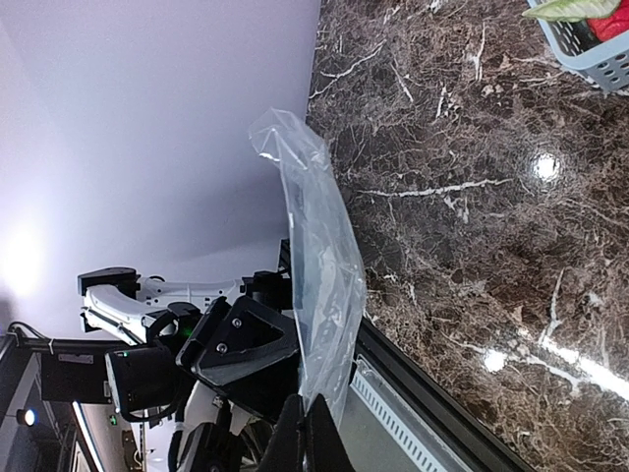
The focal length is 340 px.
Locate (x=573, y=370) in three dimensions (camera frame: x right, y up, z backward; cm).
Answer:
(22.1, -11.0, -20.2)

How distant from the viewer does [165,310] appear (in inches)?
13.77

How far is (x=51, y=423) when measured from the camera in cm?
283.3

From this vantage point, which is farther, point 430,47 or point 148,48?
point 148,48

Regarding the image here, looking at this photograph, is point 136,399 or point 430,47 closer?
point 136,399

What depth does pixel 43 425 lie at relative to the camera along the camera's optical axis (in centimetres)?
270.0

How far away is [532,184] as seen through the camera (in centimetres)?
25.2

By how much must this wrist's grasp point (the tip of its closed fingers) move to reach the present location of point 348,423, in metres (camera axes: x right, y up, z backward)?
(0.075, -0.274, -0.432)

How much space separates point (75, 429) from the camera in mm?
3341

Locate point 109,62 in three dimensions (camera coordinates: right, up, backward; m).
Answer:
(-0.423, 0.376, -0.576)

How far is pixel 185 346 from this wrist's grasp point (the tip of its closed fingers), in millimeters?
154

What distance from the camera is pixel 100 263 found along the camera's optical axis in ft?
2.24

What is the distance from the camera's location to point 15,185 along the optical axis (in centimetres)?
55.8

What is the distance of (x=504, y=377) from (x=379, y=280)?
0.759ft

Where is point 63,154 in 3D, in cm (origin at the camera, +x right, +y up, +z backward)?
(-52.8, 17.9, -59.0)

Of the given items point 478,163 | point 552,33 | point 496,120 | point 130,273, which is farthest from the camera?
point 130,273

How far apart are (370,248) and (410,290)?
0.353 feet

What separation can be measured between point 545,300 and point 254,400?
0.25 m

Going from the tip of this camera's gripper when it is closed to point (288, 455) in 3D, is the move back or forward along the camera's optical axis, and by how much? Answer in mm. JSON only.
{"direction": "back", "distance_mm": 31}

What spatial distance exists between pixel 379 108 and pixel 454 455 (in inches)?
18.75

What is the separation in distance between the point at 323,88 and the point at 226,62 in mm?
232

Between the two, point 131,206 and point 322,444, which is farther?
point 131,206

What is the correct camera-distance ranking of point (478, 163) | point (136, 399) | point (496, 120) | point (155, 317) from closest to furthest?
point (136, 399)
point (496, 120)
point (478, 163)
point (155, 317)

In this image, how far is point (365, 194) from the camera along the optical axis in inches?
20.04

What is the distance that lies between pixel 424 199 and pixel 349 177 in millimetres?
185

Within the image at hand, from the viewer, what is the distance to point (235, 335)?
221mm

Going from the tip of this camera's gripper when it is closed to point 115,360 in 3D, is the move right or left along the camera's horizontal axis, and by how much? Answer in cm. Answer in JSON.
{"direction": "left", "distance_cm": 15.9}
